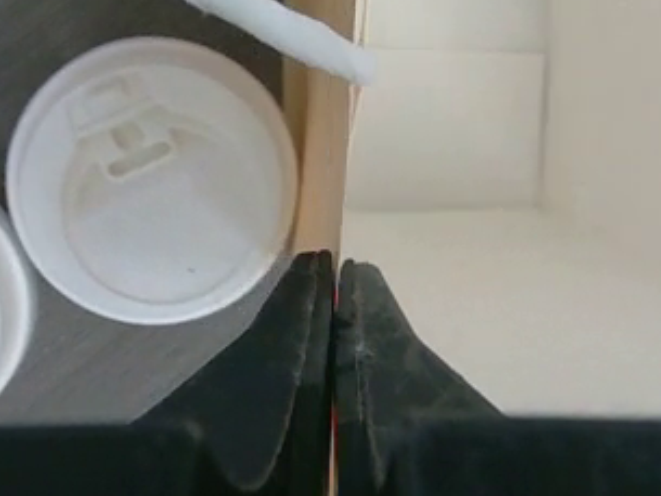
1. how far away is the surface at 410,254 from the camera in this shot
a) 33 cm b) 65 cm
a
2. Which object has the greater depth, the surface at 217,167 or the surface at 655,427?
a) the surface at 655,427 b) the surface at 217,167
b
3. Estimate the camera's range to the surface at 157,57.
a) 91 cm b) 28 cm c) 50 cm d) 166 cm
b
